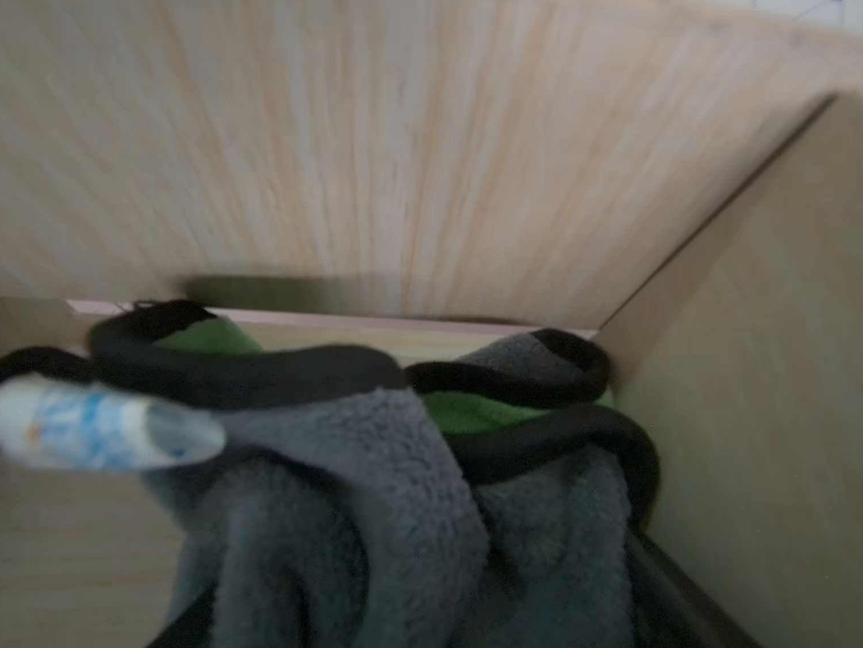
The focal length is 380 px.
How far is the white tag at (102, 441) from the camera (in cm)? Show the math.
Physical span ≈ 1.3 cm
Edge pixels: (98, 472), (111, 388)
Span in the image = √((111 - 98)² + (472 - 388)²) = 85 px
Depth = focal length · physical span / span in the image = 380 · 1.3 / 85 = 5.8 cm
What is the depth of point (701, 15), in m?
0.05
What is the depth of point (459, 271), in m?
0.10
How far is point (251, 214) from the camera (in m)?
0.08
